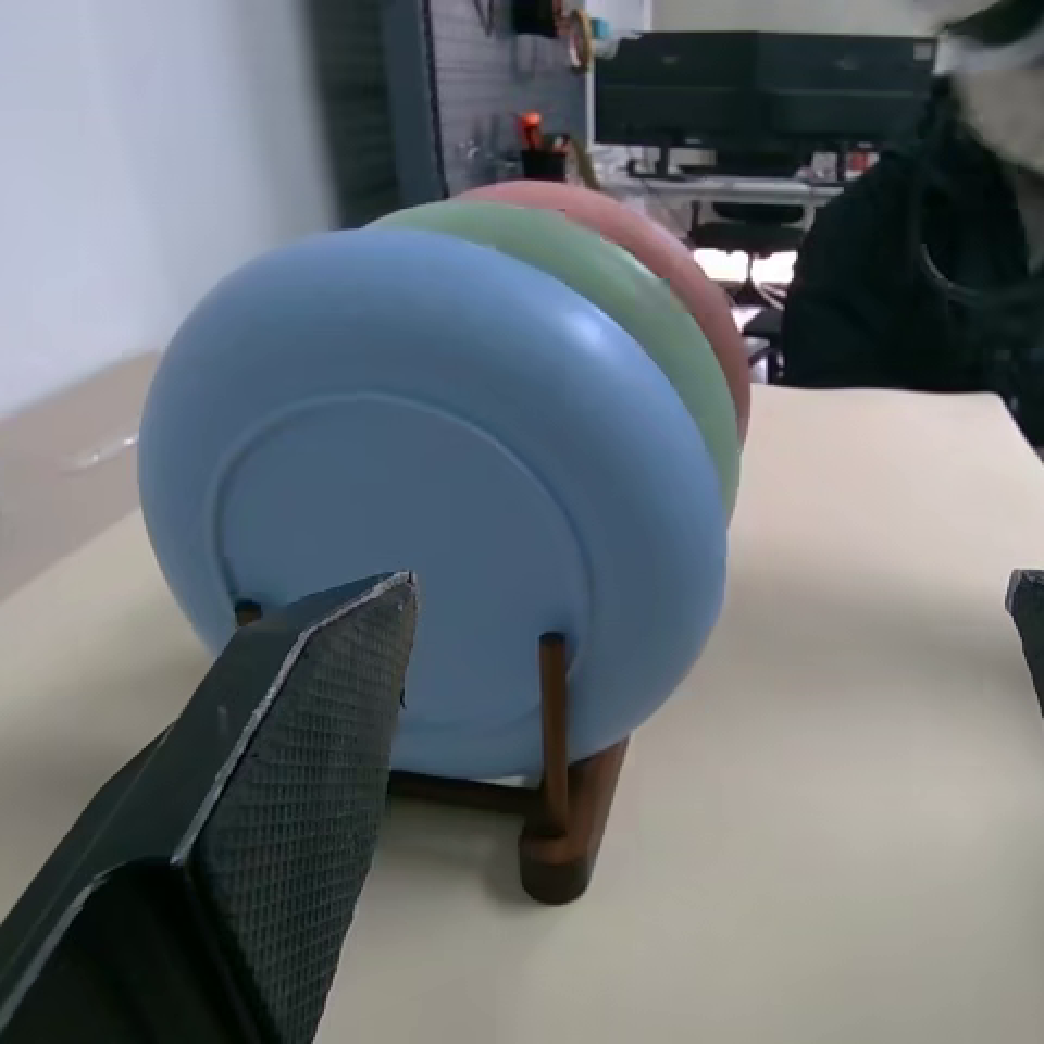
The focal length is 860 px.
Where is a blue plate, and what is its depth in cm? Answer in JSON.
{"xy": [429, 468], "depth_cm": 22.6}
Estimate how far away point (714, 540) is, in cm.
24.4
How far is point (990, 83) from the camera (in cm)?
31.2
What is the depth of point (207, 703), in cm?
6.7
